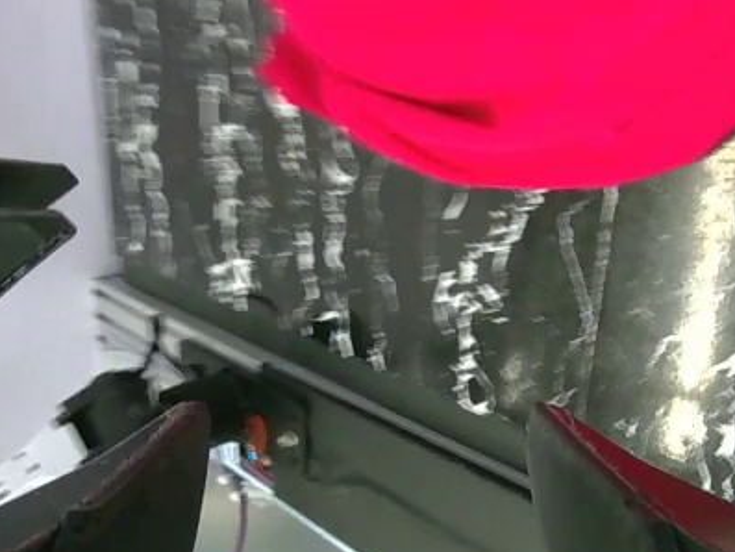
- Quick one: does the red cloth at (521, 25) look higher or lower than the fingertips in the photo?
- Higher.
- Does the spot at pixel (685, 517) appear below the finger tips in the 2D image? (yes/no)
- Yes.
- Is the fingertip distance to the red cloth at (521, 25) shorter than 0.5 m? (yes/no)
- Yes.
